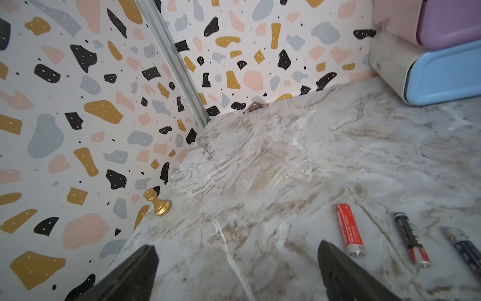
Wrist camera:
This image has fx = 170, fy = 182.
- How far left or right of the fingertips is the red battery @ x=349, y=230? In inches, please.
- 4.2 inches to the right.
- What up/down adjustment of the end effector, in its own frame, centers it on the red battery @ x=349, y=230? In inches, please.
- 1.7 inches down.
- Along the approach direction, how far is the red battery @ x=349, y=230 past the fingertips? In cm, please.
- 5.2 centimetres.
